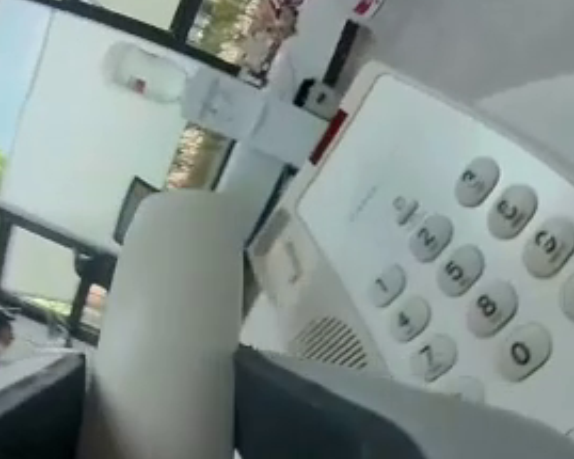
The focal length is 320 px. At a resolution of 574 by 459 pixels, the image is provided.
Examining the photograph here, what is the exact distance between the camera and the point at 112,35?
5.913 ft

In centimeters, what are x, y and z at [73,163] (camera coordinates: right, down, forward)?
(-158.5, -50.0, 203.6)

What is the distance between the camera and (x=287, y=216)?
225mm

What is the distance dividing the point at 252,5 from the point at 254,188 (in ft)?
4.368

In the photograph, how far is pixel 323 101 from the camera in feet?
5.900

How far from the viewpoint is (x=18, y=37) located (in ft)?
5.124

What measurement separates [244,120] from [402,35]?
91.6 centimetres

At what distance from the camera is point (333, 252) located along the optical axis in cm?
18.3

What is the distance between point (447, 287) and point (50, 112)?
2.626 metres

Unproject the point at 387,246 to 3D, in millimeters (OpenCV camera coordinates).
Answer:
(46, 8, 156)

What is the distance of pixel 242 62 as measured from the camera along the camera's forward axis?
1.998 metres

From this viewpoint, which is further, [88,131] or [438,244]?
[88,131]

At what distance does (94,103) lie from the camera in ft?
6.366

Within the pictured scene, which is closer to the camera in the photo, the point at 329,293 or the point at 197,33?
the point at 329,293

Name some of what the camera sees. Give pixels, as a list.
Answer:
- handset [165,447]

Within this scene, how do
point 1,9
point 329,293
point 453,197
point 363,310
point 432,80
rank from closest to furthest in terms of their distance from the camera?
point 453,197, point 363,310, point 329,293, point 432,80, point 1,9

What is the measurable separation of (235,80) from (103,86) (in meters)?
1.103

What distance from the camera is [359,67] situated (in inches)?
71.89
